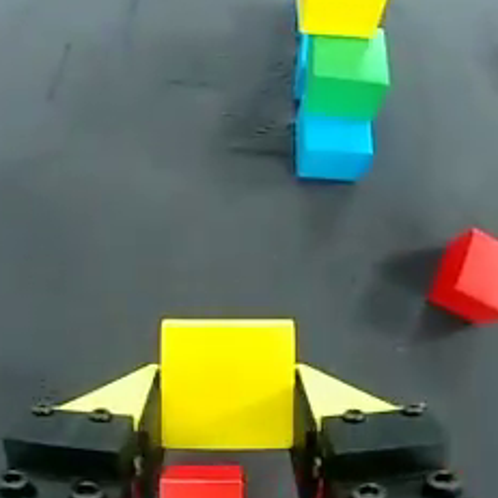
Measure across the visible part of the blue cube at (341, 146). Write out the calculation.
Actual size ≈ 3.3 cm
Edges: (296, 146), (371, 146)
Size in pixels = 371 − 296 = 75 px
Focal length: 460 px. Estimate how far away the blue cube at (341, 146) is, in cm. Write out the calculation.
Distance from the camera = focal length × actual size / size in pixels = 460 × 3.3 / 75 = 20.2 cm
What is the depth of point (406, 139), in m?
0.222
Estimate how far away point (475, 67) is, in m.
0.238
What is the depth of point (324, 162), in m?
0.198
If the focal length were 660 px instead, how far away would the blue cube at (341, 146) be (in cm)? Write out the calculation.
Distance from the camera = focal length × actual size / size in pixels = 660 × 3.3 / 75 = 29.0 cm
